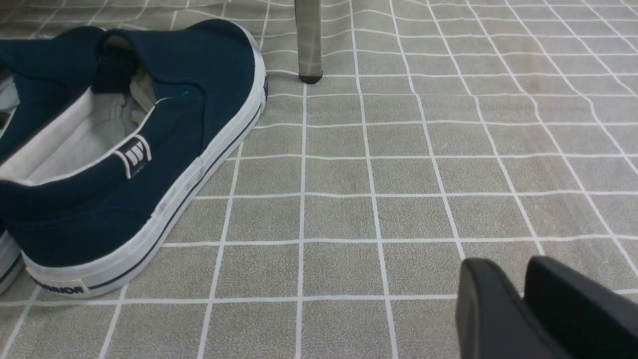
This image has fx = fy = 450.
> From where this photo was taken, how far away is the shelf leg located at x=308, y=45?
The shelf leg located at x=308, y=45 sits 38.4cm from the camera.
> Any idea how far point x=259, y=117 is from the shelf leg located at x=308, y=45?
Going straight from point x=259, y=117 to the shelf leg located at x=308, y=45 covers 7.7cm.
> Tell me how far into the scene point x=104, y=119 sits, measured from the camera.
Looking through the camera, point x=104, y=119 is about 29.9cm away.
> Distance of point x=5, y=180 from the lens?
Point x=5, y=180 sits 20.4cm from the camera.
